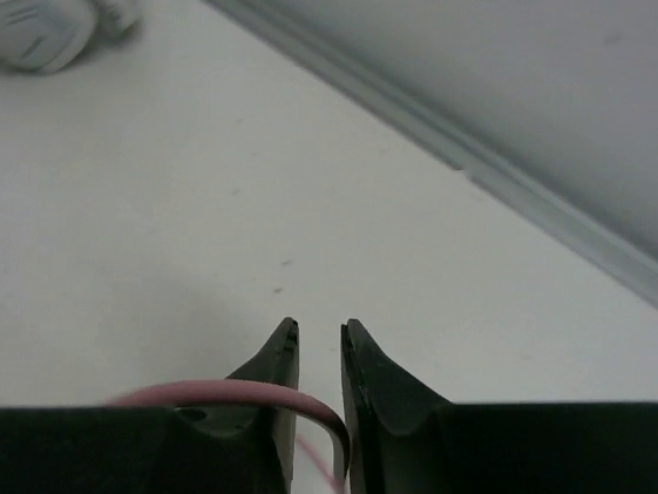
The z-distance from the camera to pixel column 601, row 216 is 473 millimeters.
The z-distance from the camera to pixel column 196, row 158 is 453 millimeters.
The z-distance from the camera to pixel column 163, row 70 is 494 millimeters.
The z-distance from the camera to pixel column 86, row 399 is 363 millimeters.
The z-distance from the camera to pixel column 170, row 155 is 454 millimeters.
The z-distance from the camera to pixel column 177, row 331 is 387 millimeters.
